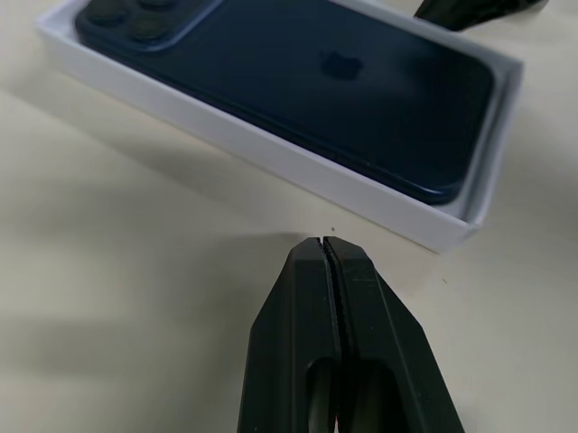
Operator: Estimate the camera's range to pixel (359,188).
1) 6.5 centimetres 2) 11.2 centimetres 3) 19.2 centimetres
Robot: 2) 11.2 centimetres
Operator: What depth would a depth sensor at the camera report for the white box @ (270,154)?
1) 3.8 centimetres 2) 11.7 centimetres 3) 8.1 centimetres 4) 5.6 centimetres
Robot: 2) 11.7 centimetres
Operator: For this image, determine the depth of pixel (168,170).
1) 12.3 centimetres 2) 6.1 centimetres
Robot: 1) 12.3 centimetres
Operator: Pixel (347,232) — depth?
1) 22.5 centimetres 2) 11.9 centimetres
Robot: 2) 11.9 centimetres
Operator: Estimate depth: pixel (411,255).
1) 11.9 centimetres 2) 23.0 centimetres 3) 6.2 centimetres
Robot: 1) 11.9 centimetres
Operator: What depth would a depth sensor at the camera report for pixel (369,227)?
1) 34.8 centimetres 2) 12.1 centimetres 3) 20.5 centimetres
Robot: 2) 12.1 centimetres
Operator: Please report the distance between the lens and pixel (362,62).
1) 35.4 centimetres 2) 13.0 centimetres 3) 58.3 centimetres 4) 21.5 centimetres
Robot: 2) 13.0 centimetres
